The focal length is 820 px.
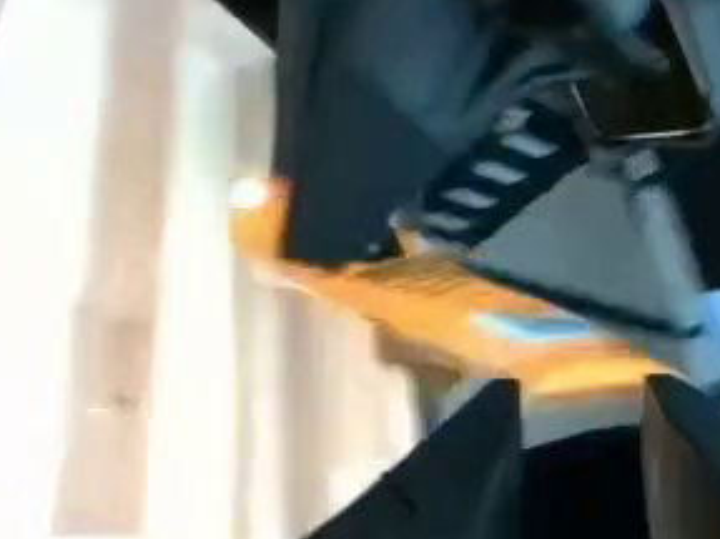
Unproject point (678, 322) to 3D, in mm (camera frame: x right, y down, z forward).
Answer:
(922, 153, 2239)

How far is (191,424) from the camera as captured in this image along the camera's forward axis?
1.285 feet

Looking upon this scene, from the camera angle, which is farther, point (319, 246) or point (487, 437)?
point (319, 246)

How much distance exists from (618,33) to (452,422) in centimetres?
10.0

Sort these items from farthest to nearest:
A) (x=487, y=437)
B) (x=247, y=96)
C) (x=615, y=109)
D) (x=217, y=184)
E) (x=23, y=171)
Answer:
(x=247, y=96) → (x=217, y=184) → (x=23, y=171) → (x=615, y=109) → (x=487, y=437)

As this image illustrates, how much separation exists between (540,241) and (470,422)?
2040mm

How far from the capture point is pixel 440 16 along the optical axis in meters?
0.156

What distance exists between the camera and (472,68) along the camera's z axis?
16.4cm

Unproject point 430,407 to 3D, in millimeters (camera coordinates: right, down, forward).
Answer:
(42, 79, 469)

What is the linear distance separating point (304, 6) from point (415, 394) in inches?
12.96

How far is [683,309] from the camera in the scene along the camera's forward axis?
225.5cm

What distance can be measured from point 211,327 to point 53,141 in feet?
0.392

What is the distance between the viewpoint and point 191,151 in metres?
0.476

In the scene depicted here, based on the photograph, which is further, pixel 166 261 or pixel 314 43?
pixel 166 261

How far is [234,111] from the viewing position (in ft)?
1.668

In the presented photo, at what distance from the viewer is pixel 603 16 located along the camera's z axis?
0.152 meters

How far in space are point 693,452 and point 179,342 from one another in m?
0.353

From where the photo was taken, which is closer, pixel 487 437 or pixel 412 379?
pixel 487 437

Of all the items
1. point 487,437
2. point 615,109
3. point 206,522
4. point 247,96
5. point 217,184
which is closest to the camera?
point 487,437

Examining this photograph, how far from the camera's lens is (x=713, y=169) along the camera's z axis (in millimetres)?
2317

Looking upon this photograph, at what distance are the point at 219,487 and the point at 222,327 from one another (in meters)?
0.083

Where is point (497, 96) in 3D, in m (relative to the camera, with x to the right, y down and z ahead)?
(0.029, -0.036, 0.166)

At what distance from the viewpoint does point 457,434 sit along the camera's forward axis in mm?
85
